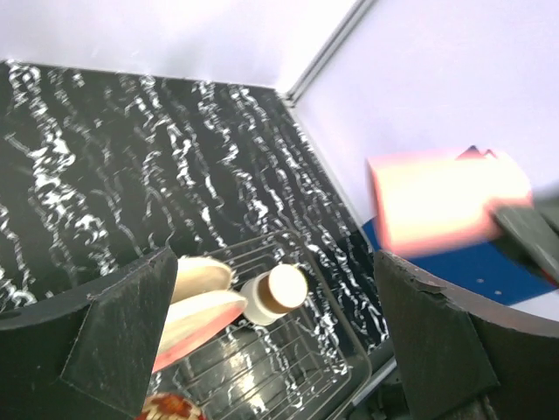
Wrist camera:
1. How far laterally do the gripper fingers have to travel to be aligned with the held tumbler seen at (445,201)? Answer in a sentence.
The left/right displacement of the held tumbler seen at (445,201) relative to the tool tip is 12.3 cm to the right.
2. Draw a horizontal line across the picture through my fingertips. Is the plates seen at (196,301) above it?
No.
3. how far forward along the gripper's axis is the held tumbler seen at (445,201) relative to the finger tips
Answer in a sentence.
Along the tool axis, the held tumbler seen at (445,201) sits beyond the tool tip by 8.6 cm.
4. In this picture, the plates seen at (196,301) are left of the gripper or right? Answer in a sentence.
From the hand's current position, the plates seen at (196,301) are to the left.
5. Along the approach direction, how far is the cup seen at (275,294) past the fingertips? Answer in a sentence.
The remaining forward travel before the fingers are even with the cup seen at (275,294) is 13.9 cm.
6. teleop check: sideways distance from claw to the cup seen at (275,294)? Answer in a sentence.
For the fingers to line up with the cup seen at (275,294), the hand should shift 0.6 cm to the left.
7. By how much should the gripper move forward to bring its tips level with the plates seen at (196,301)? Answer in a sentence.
For the fingertips to be even with the plates seen at (196,301), the arm must advance 5.3 cm.
